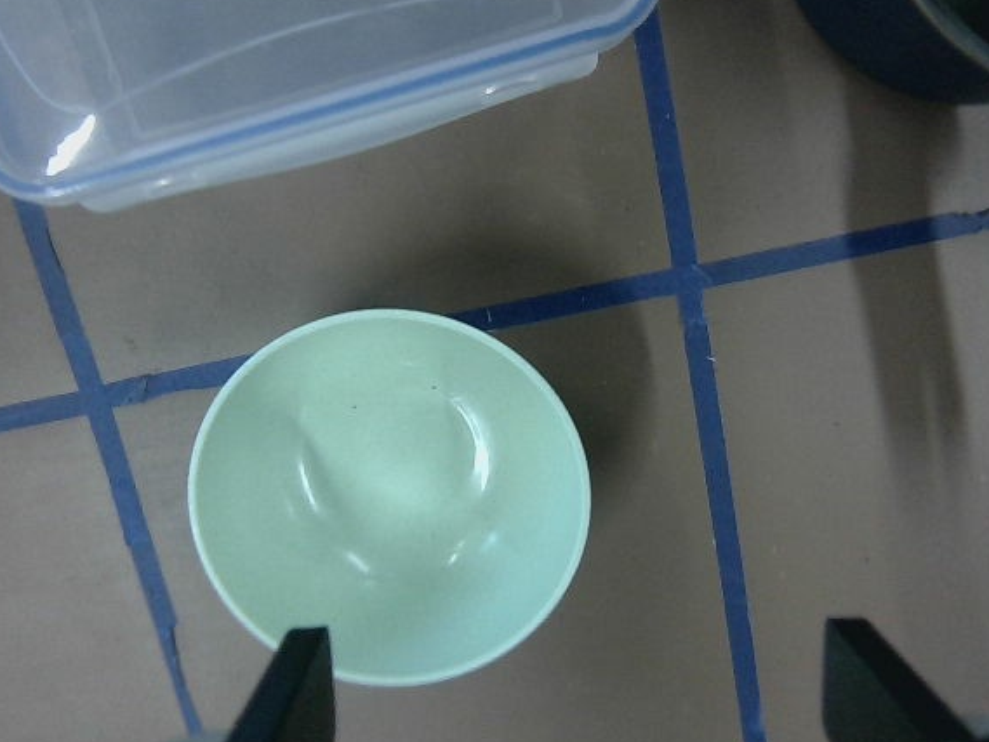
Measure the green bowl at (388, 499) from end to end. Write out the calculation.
True span ≈ 13.4 cm
Endpoints: (188, 497), (590, 497)
Apparent span = 590 - 188 = 402 px
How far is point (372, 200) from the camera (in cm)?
30.4
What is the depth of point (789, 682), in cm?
35.5
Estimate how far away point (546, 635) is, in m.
0.347
